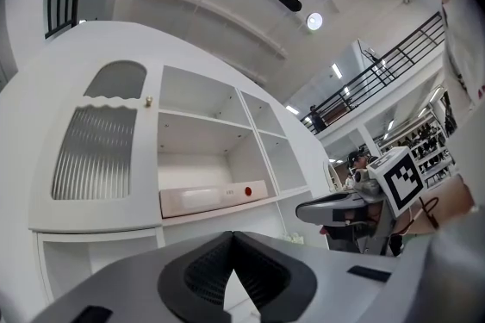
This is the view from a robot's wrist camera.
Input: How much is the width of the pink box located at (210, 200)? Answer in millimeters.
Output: Roughly 55 mm.
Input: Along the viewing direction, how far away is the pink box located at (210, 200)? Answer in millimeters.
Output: Roughly 295 mm.
